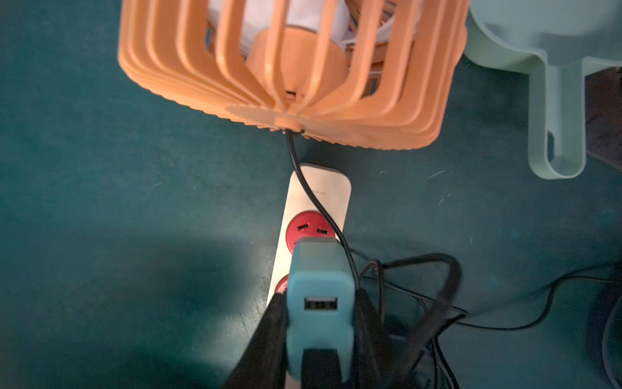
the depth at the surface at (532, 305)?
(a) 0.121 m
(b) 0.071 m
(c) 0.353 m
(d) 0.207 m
d
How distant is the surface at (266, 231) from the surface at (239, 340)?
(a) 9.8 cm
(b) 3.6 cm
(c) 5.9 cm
a
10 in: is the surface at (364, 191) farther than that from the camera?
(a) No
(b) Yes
a
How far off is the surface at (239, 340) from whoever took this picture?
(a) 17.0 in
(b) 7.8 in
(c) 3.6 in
b
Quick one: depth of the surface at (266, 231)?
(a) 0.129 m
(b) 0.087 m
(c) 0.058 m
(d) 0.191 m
d
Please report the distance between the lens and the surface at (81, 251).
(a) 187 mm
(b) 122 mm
a
